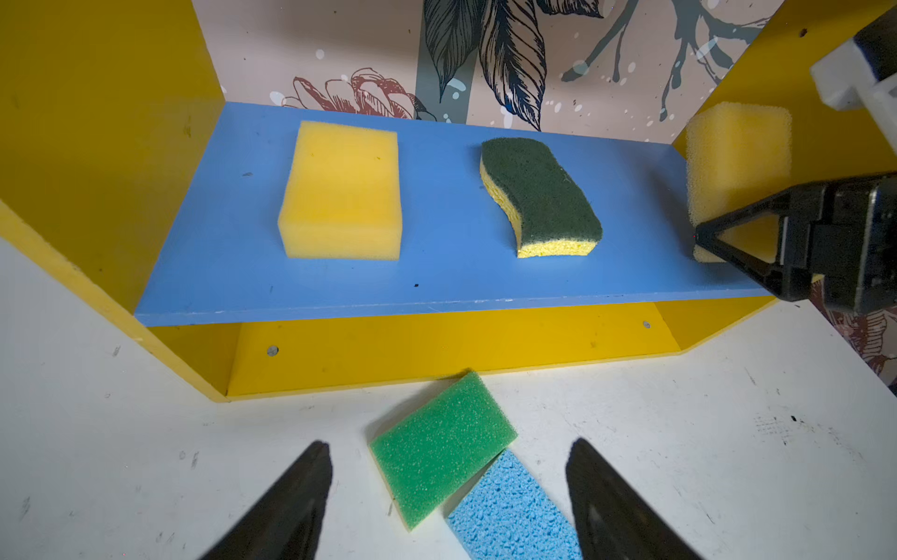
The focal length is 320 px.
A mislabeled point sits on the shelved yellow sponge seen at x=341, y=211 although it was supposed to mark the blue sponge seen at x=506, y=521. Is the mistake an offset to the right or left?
left
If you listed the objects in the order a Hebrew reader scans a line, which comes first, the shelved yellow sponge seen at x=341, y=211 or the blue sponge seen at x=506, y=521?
the blue sponge
